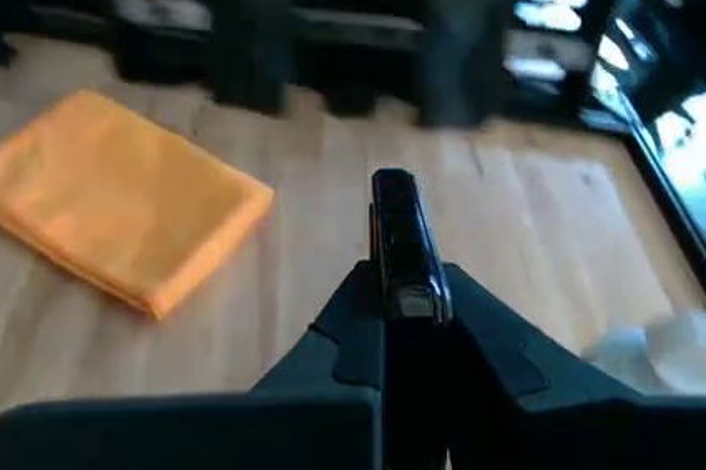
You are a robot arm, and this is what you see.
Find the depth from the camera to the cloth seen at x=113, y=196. 42.3 cm
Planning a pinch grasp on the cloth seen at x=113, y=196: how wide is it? 19.8 cm
